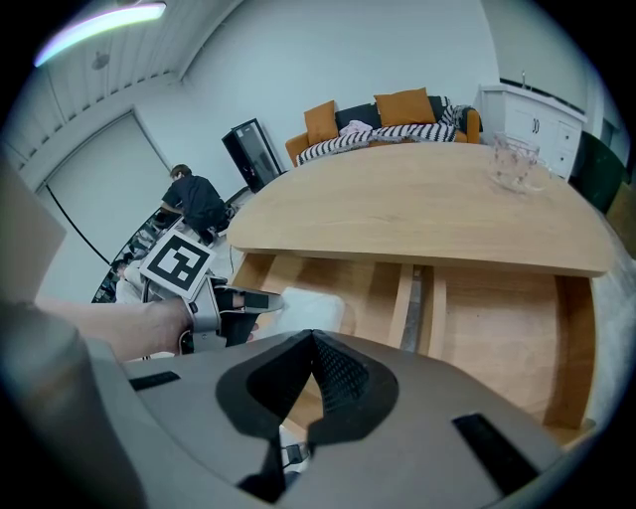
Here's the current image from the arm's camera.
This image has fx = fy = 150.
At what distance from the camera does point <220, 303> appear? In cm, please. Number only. 16.0
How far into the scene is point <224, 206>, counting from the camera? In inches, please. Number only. 58.3
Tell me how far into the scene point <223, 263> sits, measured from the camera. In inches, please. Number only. 49.3
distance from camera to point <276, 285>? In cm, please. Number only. 33.5
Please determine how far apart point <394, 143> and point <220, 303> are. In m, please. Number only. 1.406
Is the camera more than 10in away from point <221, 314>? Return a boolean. False
